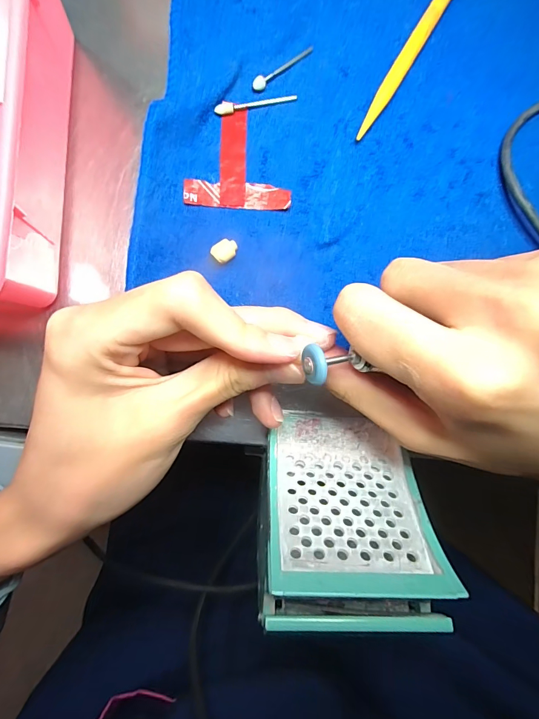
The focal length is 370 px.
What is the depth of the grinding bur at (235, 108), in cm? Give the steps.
Edges: (213, 111), (296, 95)
Physical span: about 4.7 cm
Span in pixels = sqrt((296 - 213)^2 + (111 - 95)^2) = 85 px
Depth = focal length * physical span / span in pixels = 370 * 4.7 / 85 = 20.5 cm
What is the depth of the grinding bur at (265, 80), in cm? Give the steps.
Edges: (253, 91), (310, 46)
Physical span: about 4.1 cm
Span in pixels = sqrt((310 - 253)^2 + (91 - 46)^2) = 73 px
Depth = focal length * physical span / span in pixels = 370 * 4.1 / 73 = 20.8 cm
